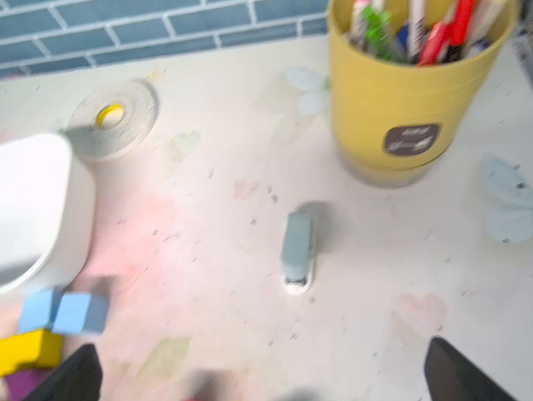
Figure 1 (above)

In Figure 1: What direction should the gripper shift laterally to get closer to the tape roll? left
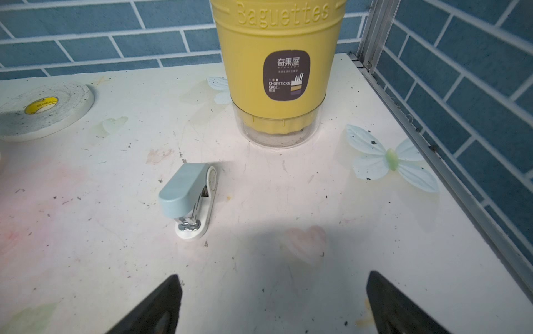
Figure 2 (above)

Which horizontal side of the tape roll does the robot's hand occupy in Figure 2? right
